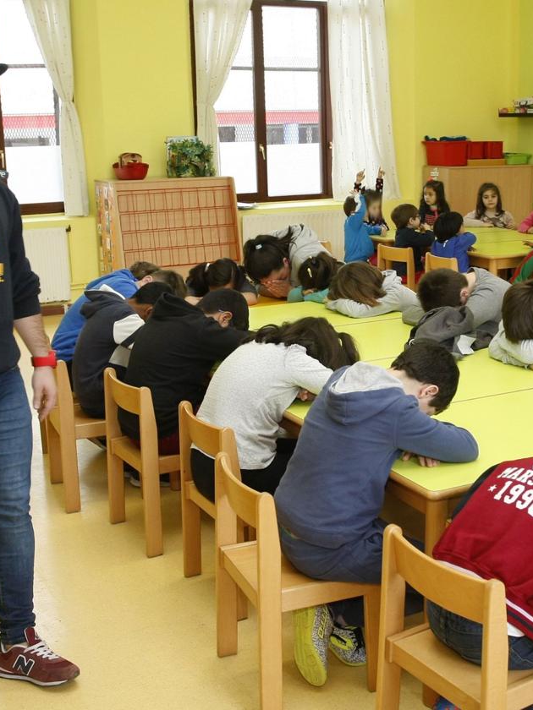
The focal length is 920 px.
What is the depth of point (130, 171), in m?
7.242
